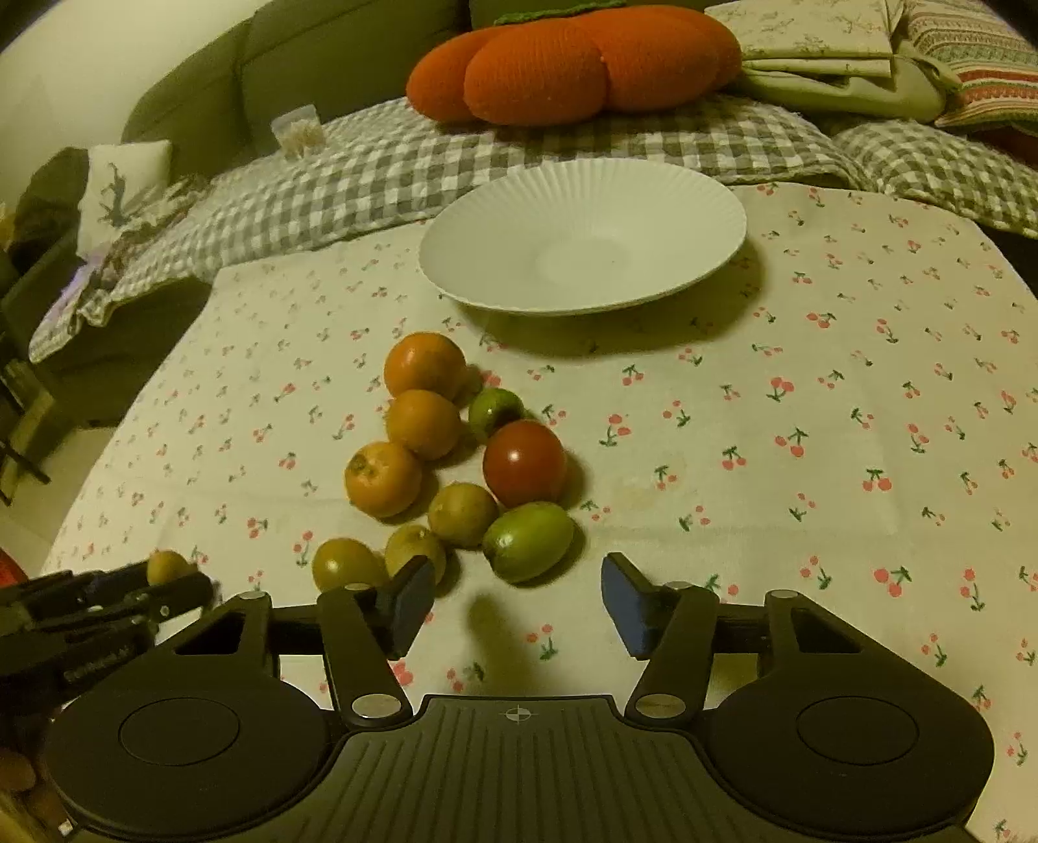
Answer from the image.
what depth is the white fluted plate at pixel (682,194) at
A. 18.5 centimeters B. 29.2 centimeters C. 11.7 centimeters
B. 29.2 centimeters
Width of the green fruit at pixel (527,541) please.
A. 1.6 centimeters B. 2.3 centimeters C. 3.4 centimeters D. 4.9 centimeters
C. 3.4 centimeters
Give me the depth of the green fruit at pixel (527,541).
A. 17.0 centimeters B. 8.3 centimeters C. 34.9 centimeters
A. 17.0 centimeters
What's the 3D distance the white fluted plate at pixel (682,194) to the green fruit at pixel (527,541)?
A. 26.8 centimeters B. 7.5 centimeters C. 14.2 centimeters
A. 26.8 centimeters
